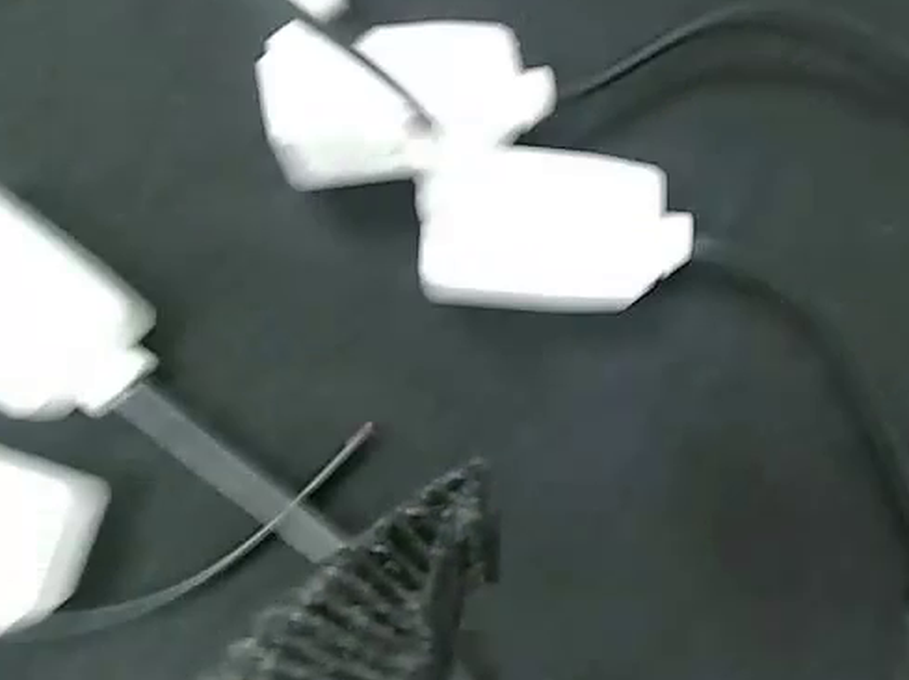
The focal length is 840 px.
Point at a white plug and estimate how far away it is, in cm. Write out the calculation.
Location: (339, 127)
Endpoints: (405, 25), (407, 175)
Size in the image = √((407 − 405)² + (175 − 25)²) = 150 px
True size ≈ 3.1 cm
Depth = focal length × true size / size in the image = 840 × 3.1 / 150 = 17.4 cm
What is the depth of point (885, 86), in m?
0.21
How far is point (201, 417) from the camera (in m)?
0.19
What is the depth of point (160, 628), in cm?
18.7
